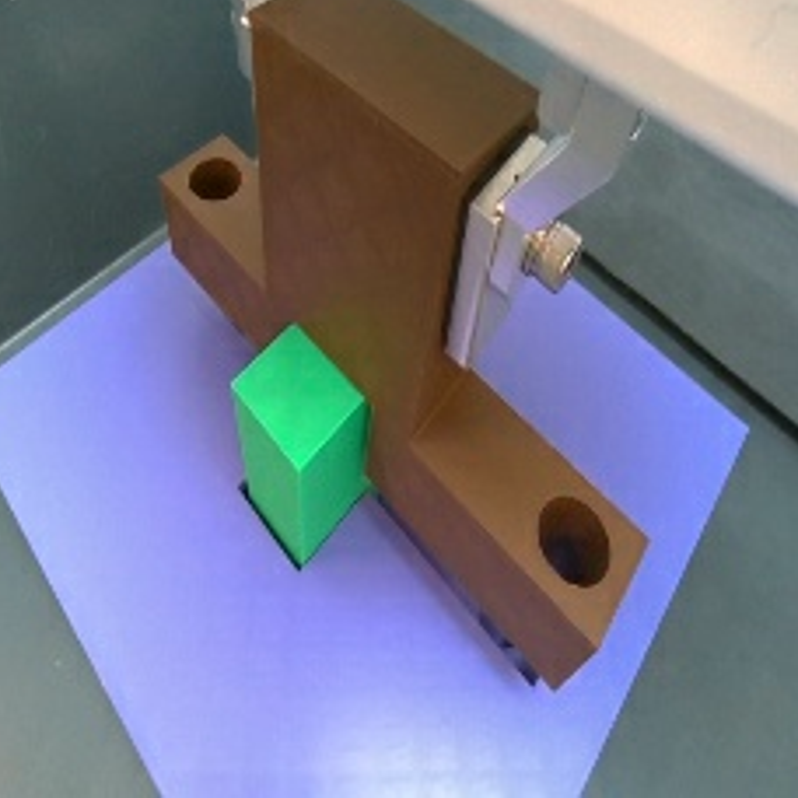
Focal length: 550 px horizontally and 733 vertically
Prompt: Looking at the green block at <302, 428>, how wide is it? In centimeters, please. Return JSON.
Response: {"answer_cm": 5.8}

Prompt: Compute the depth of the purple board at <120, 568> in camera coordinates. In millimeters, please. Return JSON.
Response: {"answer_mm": 185}

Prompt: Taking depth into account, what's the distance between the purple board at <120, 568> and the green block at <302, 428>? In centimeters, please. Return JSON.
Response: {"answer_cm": 8.2}

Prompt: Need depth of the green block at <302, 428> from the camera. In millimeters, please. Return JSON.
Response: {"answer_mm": 154}

